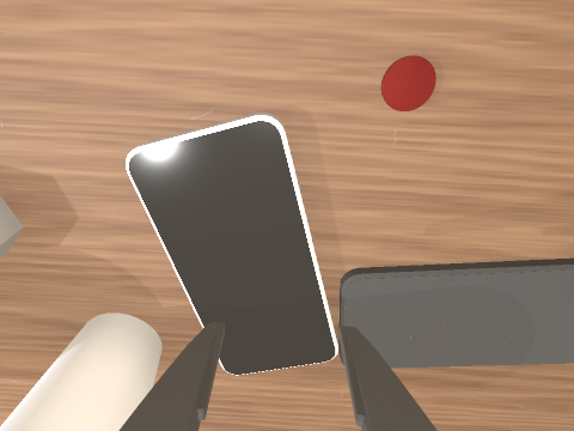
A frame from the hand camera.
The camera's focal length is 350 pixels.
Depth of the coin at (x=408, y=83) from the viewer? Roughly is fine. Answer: 140 mm.
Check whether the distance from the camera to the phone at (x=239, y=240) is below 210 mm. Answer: Yes.
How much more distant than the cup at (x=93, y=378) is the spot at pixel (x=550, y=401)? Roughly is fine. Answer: 80 mm.
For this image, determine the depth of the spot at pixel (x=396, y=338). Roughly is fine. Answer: 198 mm.
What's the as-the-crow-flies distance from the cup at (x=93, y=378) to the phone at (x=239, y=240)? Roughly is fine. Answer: 93 mm.
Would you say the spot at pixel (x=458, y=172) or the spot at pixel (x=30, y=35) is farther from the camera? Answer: The spot at pixel (x=458, y=172).
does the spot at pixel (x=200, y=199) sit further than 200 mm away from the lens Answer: No.
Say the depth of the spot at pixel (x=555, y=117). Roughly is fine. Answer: 150 mm.
